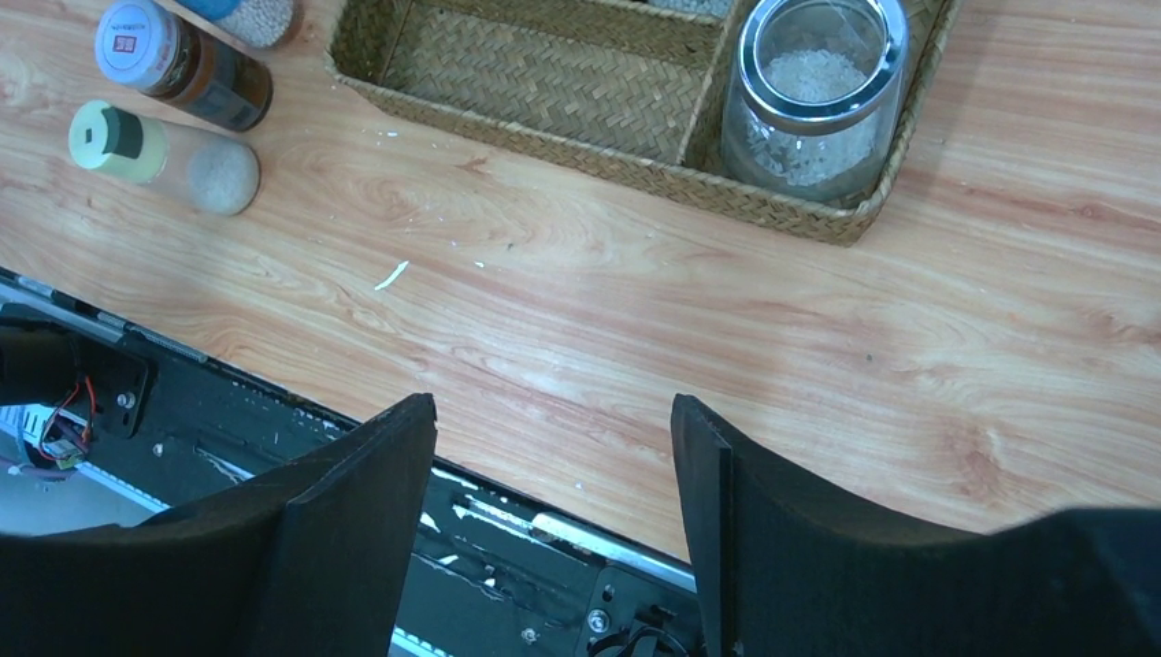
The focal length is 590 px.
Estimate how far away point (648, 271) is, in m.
0.374
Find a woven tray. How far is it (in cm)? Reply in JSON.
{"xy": [582, 82], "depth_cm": 39.2}
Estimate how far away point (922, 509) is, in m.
0.320
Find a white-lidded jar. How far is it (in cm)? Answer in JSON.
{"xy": [182, 160], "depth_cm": 41.6}
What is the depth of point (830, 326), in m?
0.340
